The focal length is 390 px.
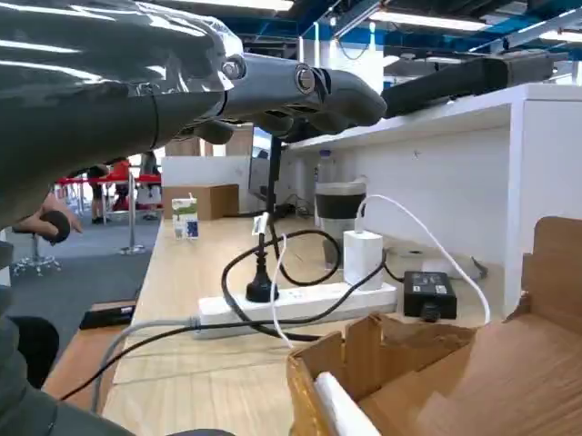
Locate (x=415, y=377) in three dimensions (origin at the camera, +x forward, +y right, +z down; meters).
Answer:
(0.217, 0.069, 0.089)

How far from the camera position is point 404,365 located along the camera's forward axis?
0.220 metres

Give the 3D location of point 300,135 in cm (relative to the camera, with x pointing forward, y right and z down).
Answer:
(107.5, 2.5, -22.6)

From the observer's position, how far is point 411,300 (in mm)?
433

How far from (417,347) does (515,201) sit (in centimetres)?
26.3

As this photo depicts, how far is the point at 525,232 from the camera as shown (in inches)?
16.07

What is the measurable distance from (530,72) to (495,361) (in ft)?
1.297

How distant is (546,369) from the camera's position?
19.4cm

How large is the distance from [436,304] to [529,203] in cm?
14.2

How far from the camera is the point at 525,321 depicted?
0.232 meters

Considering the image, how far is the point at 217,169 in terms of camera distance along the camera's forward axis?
162.4 cm

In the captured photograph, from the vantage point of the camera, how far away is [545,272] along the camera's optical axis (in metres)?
0.227

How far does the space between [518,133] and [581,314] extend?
0.252 metres

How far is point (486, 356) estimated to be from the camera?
21.5 centimetres

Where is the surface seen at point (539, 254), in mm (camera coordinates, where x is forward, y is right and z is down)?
(229, 145, 21)

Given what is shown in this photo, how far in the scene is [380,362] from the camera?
217mm
